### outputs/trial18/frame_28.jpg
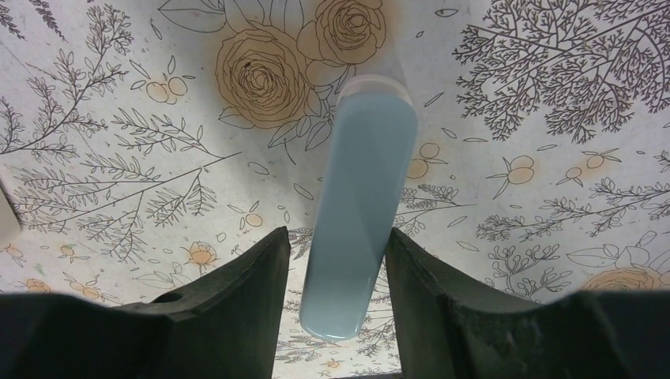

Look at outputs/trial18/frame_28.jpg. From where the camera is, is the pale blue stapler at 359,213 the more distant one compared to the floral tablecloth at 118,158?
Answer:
No
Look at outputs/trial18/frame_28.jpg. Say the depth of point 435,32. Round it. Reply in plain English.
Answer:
That's 13 centimetres.
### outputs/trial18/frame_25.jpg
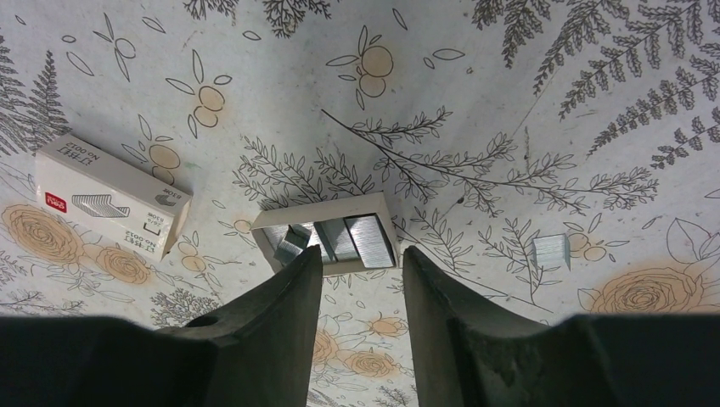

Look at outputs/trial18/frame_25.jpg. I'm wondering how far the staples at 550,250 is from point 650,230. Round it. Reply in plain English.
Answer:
My estimate is 4 centimetres.
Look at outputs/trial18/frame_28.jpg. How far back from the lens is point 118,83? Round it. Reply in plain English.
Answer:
Estimated at 15 centimetres.
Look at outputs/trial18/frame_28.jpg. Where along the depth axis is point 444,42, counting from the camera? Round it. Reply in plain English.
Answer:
Its depth is about 13 centimetres.
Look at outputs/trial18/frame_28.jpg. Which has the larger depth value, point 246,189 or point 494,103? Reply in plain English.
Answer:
Point 246,189 is farther.
